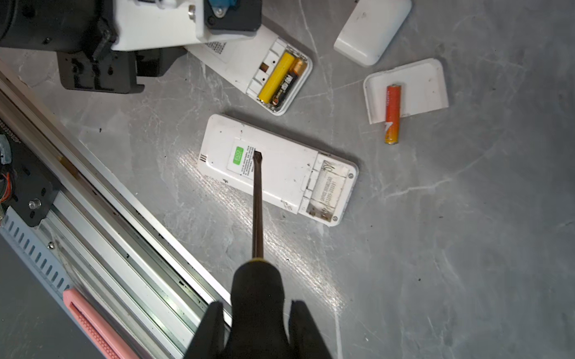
(1) Roughly how much farther back than pixel (105,49) is pixel (411,63)? No need to be exact. Spell it out.
Solution: seventy-one millimetres
(2) From the camera, how far is the screwdriver @ (258,208)? No need to be exact. Spell it out.
Solution: one hundred forty-five millimetres
(3) depth of pixel (353,301)
No need to be exact. Spell it out.
Solution: two hundred sixty-six millimetres
